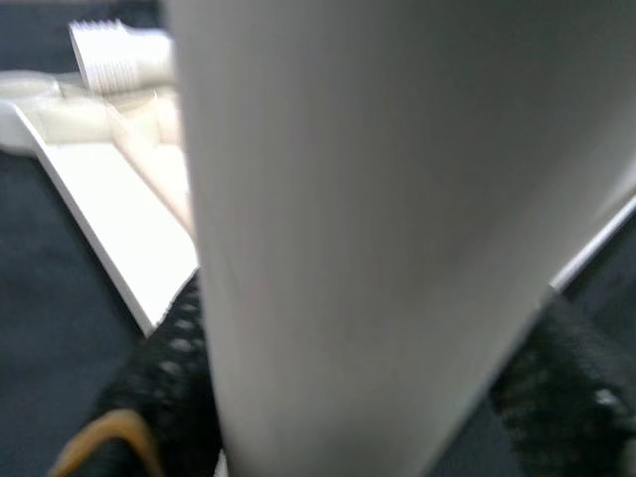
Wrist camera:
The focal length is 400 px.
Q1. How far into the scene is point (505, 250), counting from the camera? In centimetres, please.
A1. 4.8 cm.

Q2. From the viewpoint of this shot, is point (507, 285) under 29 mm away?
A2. No.

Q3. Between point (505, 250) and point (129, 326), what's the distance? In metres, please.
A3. 0.209 m.

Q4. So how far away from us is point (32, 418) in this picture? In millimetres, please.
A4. 173 mm.

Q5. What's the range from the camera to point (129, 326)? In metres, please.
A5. 0.210 m.

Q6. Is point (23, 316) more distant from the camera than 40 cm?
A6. No.

